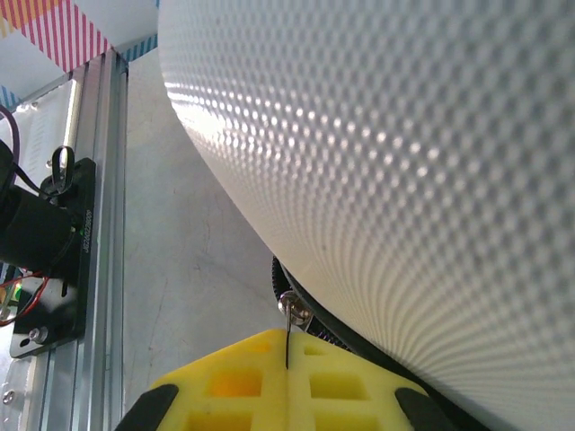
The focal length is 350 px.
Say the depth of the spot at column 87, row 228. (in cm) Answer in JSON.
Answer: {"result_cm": 33.3}
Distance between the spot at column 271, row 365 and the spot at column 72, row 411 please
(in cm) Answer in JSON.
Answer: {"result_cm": 26.3}
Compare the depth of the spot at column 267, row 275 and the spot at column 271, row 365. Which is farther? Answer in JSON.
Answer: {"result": "spot at column 267, row 275"}
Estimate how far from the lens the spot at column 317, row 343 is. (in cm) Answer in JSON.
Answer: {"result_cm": 8.1}
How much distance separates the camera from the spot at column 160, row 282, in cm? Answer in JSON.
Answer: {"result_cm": 27.9}
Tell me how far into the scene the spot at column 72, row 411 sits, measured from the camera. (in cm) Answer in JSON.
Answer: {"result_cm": 25.4}
